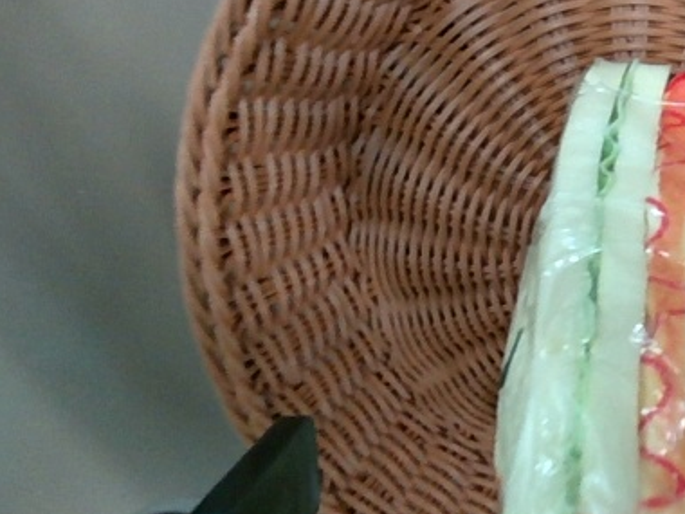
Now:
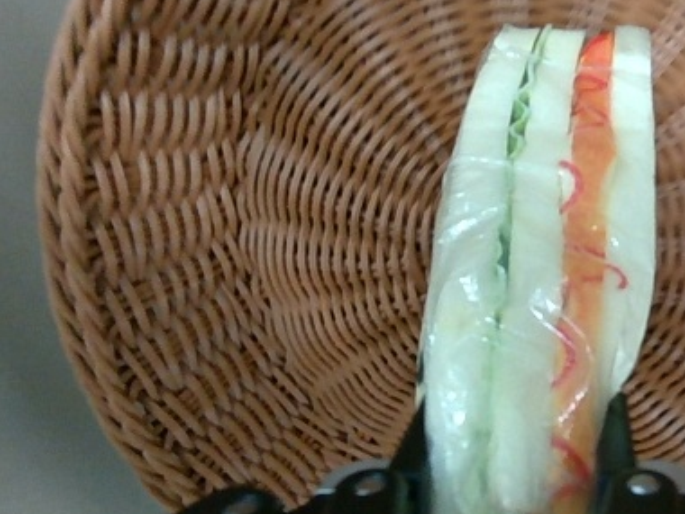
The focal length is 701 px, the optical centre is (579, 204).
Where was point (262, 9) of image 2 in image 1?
[385, 17]
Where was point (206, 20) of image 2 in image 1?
[335, 28]
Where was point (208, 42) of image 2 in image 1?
[334, 48]
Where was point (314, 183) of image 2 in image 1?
[429, 186]
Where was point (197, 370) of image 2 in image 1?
[313, 365]
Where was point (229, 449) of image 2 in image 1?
[343, 442]
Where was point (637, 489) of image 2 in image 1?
on the gripper
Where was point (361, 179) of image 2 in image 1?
[477, 184]
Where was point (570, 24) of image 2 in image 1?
out of view
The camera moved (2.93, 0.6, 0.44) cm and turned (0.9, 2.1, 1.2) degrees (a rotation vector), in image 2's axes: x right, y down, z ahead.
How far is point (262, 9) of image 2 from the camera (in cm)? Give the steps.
Match in image 1: (385, 17)
Lens distortion: small
Corrected for the turn = (385, 17) rotated by (-0.9, -2.1, -1.2) degrees = (354, 31)
Disparity in x = 354 - 262 = 92 px
Pixels from centre = 354 - 579 = -225 px
Depth = (focal length · move right - pixels from centre · move ahead) / disparity = (701 · 2.93 - (-225) · 0.44) / 92 = (2053.93 - (-99)) / 92 = 2152.93 / 92 = 23.4 cm
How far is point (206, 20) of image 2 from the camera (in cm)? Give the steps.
Match in image 1: (335, 28)
Lens distortion: small
Corrected for the turn = (335, 28) rotated by (-0.9, -2.1, -1.2) degrees = (303, 43)
Disparity in x = 303 - 206 = 97 px
Pixels from centre = 303 - 579 = -276 px
Depth = (focal length · move right - pixels from centre · move ahead) / disparity = (701 · 2.93 - (-276) · 0.44) / 97 = (2053.93 - (-121.44)) / 97 = 2175.37 / 97 = 22.4 cm
